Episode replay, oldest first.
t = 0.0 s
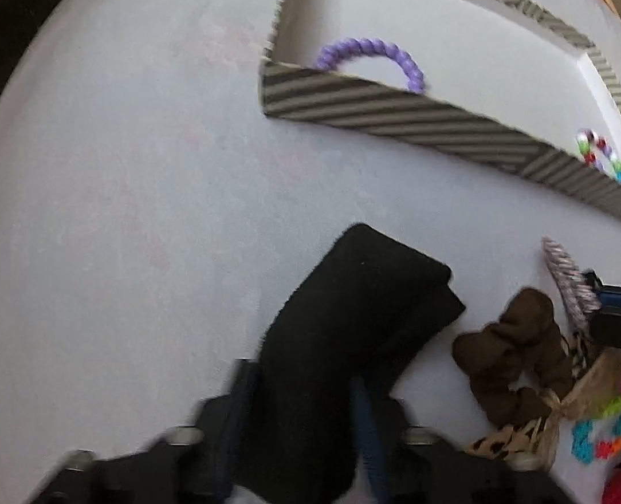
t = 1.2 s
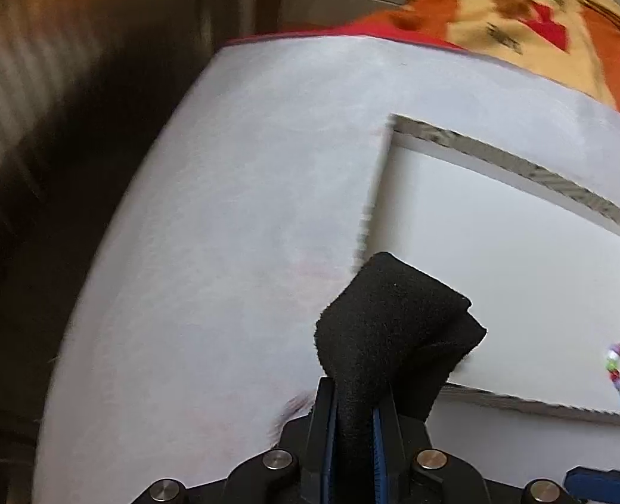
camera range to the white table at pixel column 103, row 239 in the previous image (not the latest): 0.134 m
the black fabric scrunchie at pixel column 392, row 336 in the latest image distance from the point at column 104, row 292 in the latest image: 0.210 m
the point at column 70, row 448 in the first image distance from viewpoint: 0.103 m
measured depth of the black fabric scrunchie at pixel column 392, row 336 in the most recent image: 0.112 m
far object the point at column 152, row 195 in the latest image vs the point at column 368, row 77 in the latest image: the point at column 368, row 77 in the latest image
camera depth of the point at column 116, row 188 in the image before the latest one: 0.143 m
